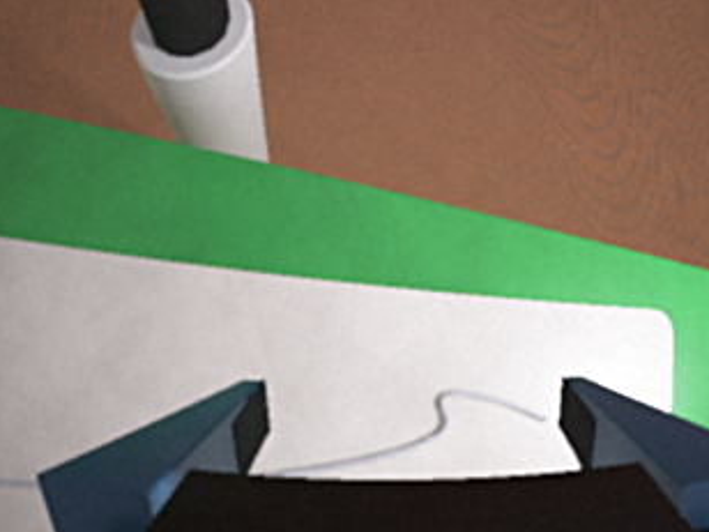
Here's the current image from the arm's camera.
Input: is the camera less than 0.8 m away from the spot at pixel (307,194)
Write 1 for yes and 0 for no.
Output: 1
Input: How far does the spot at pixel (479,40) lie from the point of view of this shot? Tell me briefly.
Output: 1.148 m from the camera.
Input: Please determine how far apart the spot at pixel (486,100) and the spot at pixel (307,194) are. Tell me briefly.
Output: It's about 0.893 m.
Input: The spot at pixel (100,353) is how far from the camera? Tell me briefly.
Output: Approximately 0.317 m.
